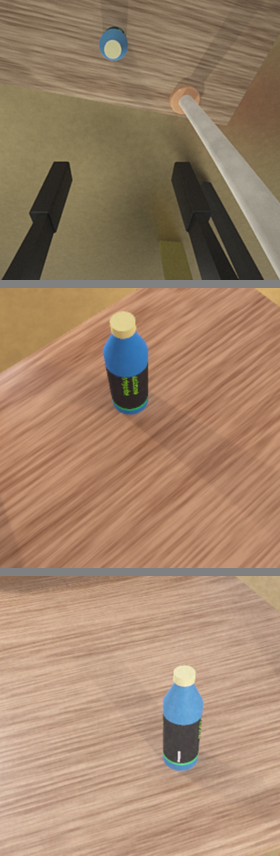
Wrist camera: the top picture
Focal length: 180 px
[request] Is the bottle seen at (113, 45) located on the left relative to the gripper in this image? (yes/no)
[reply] Yes
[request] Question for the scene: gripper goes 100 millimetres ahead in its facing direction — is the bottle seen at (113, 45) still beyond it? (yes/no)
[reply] Yes
